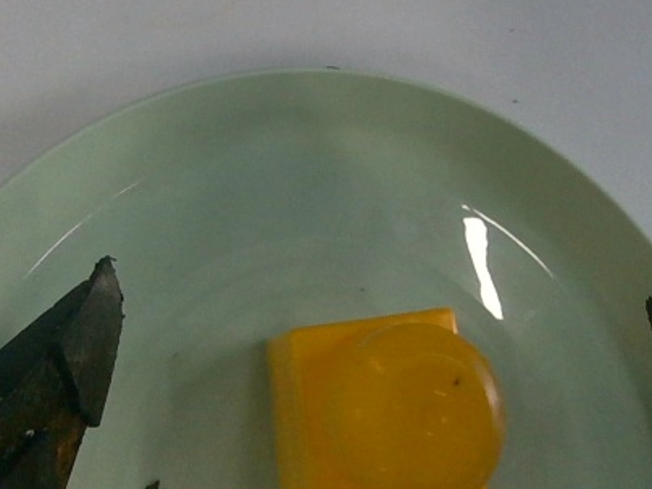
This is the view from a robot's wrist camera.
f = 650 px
Query: please estimate depth for the yellow block near (392, 418)
(a) 18 cm
(b) 37 cm
(c) 9 cm
Result: c
